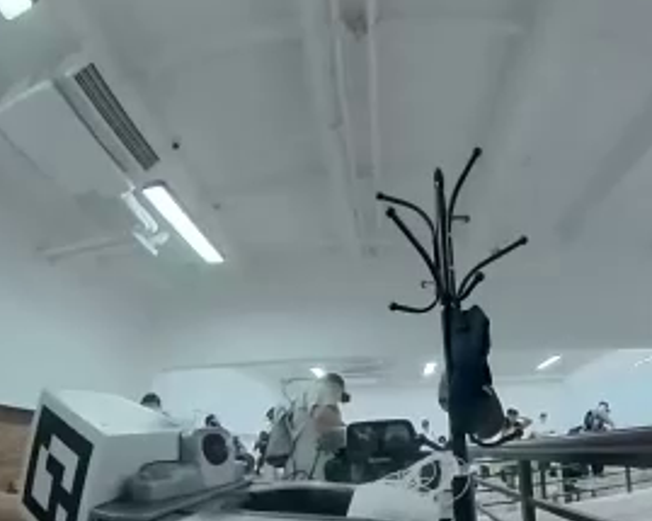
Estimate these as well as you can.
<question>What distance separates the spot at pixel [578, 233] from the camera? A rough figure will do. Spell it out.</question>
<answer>four hundred thirty-four centimetres</answer>
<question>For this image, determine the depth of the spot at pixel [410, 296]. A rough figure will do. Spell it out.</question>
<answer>four hundred eighty-six centimetres</answer>
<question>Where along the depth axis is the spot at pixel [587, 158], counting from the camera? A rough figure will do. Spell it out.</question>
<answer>three hundred thirty-four centimetres</answer>
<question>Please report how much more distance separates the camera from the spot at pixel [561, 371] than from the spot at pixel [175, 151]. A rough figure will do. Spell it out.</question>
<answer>eighty centimetres</answer>
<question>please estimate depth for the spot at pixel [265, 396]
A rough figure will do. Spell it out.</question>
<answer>five hundred one centimetres</answer>
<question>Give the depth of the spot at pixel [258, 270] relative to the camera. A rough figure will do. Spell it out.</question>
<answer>five hundred twenty-three centimetres</answer>
